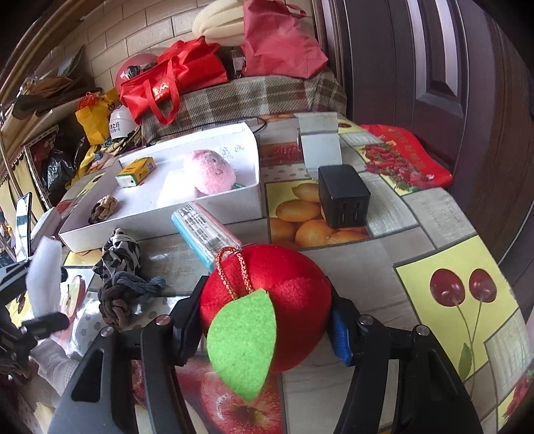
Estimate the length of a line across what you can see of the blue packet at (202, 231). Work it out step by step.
Real span ≈ 2.7 cm
Edges: (188, 245), (216, 219)
Span in pixels = √((216 − 188)² + (245 − 219)²) = 38 px
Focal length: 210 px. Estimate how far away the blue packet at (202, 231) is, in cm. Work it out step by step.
Depth = focal length × real span / span in pixels = 210 × 2.7 / 38 = 14.9 cm
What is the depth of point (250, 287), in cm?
8.3
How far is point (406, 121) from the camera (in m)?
0.50
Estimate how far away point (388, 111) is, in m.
0.54
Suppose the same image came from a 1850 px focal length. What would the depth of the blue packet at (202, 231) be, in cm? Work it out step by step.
Depth = focal length × real span / span in pixels = 1850 × 2.7 / 38 = 131.4 cm
